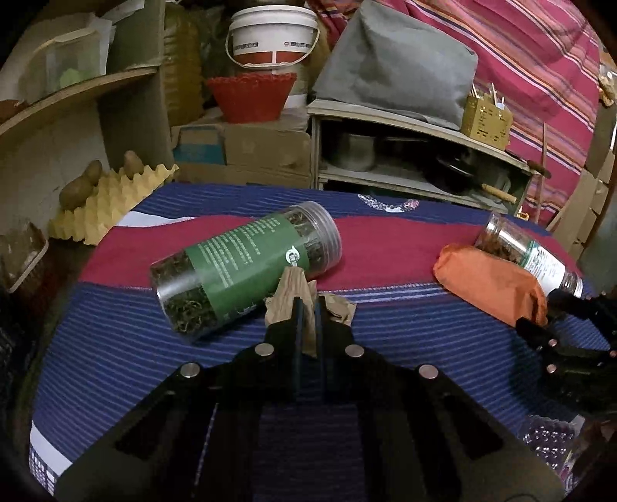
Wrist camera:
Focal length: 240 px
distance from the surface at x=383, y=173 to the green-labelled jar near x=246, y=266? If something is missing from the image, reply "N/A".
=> 69.0cm
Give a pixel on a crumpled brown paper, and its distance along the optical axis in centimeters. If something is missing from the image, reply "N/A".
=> x=292, y=295, 12.6cm
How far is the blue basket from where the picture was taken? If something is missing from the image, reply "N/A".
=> N/A
